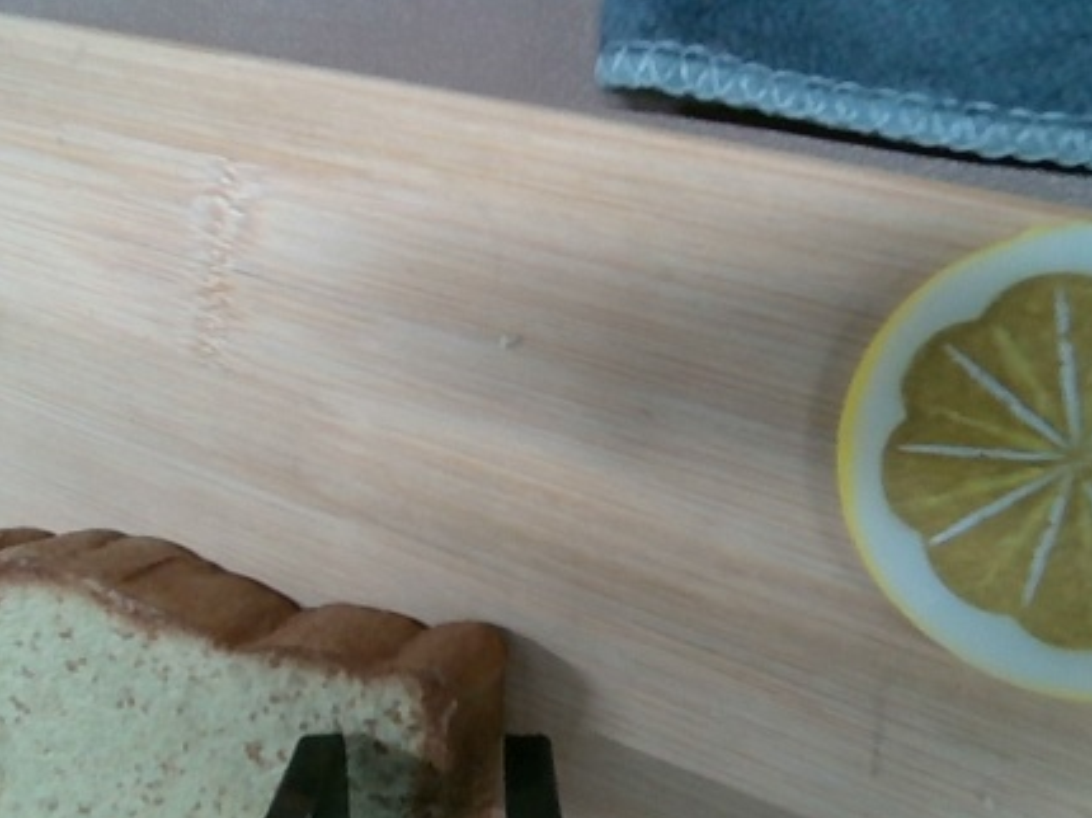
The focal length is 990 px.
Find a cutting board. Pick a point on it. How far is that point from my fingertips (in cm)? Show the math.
Where the fingertips would meet: at (423, 785), depth ≈ 16.4 cm
Cutting board: at (427, 354), depth ≈ 15.7 cm
Ahead = object depth - fingertip depth = 15.7 - 16.4 = -0.7 cm
Right of the fingertips ≈ 0.1 cm
Down from the fingertips ≈ -7.1 cm
Total distance = √(ahead² + right² + down²) = √((-0.7)² + 0.1² + (-7.1)²) = 7.1 cm
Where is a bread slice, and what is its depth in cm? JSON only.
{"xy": [102, 697], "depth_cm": 18.1}
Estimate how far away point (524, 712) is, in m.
0.163
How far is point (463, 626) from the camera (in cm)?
16.1
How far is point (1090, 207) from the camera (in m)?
0.125
